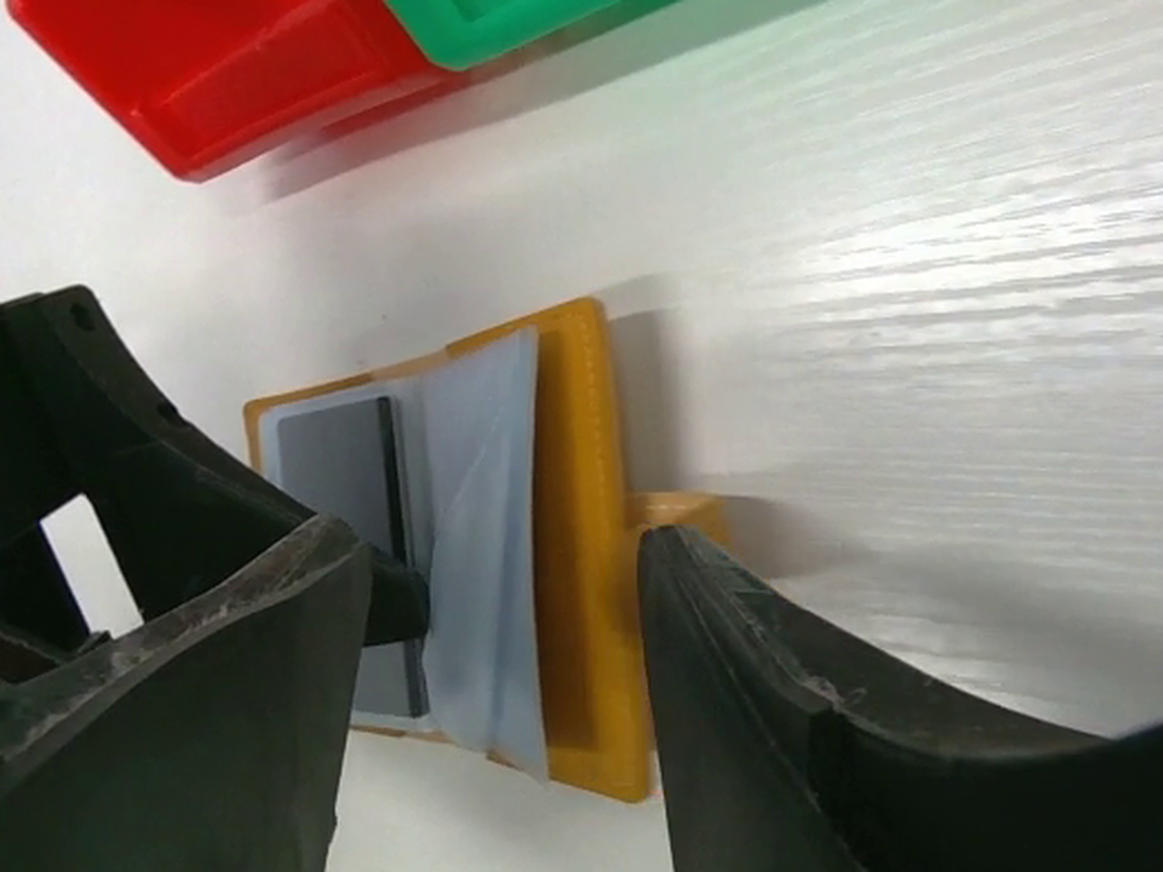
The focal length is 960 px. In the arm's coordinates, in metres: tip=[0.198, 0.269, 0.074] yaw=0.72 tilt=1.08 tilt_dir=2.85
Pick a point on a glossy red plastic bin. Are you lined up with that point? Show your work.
Glossy red plastic bin: pixel (205, 12)
Where the gripper would land if lowered straight down: (730, 514)
Error right in the picture: about -0.173 m
Error up in the picture: about 0.144 m
Picture right, in the arm's axes = (cos(yaw), sin(yaw)) = (cos(0.72), sin(0.72)) = (0.752, 0.659)
Picture up, in the arm's axes = (-sin(yaw), cos(yaw)) = (-0.659, 0.752)
Move = error right * picture right + error up * picture up = -0.173 * (0.752, 0.659) + 0.144 * (-0.659, 0.752) = (-0.225, -0.006) m
New position = tip + move = (0.198, 0.269) + (-0.225, -0.006) = (-0.027, 0.263) m
Length of the move = sqrt((-0.225)^2 + (-0.006)^2) = 0.225 m
Lined up (within 0.02 m)? 0.225 >= 0.02, so no
